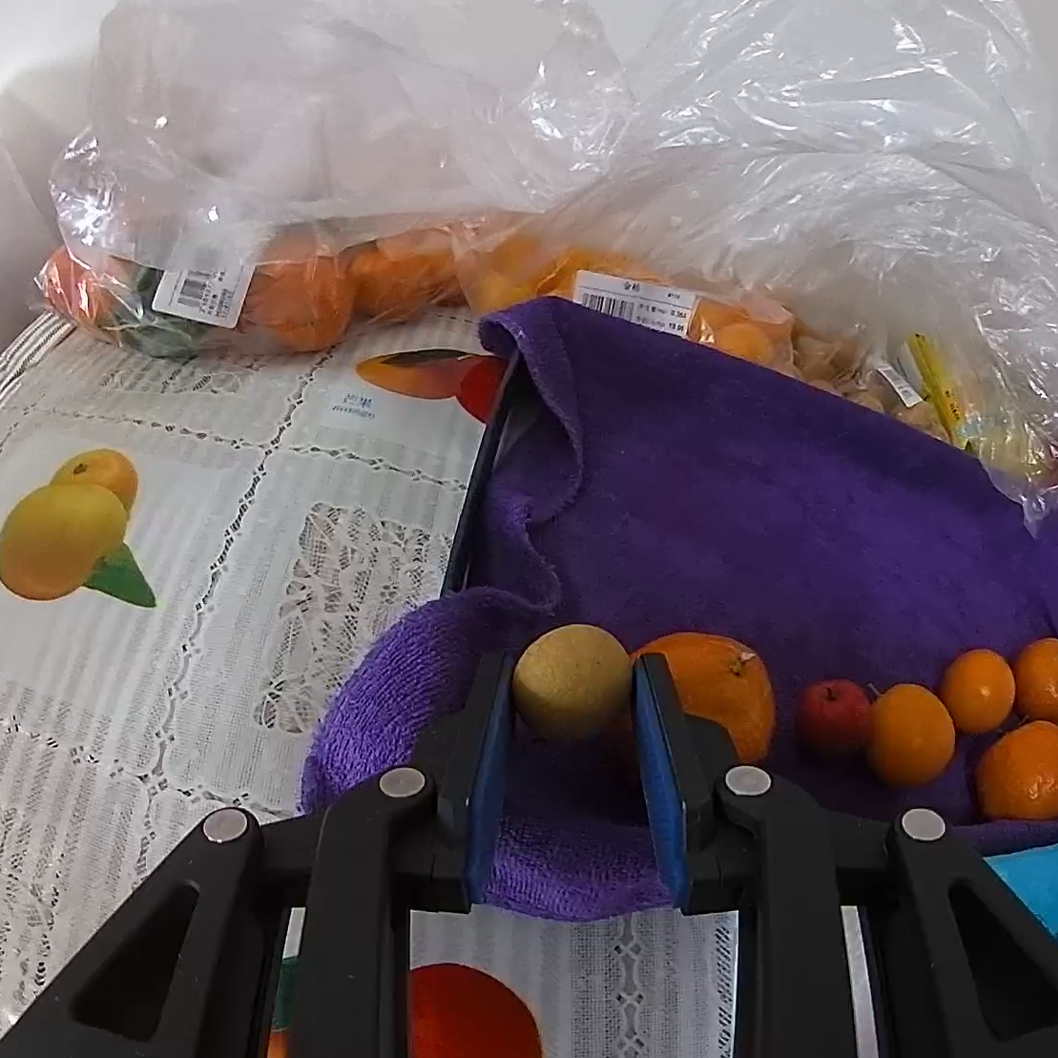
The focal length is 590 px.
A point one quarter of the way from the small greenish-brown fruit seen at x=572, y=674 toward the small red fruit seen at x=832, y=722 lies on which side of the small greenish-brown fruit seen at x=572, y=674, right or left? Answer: Right
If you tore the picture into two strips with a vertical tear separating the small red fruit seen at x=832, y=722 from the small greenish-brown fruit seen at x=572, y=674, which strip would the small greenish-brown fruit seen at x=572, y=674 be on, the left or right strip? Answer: Left
